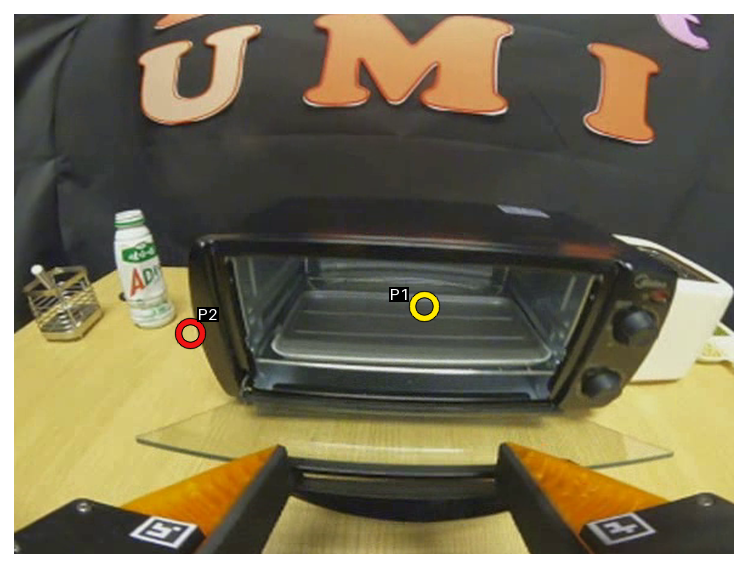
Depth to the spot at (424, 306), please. 41.0 centimetres
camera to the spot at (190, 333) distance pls 47.3 centimetres
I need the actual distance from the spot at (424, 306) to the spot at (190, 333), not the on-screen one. 30.0 centimetres
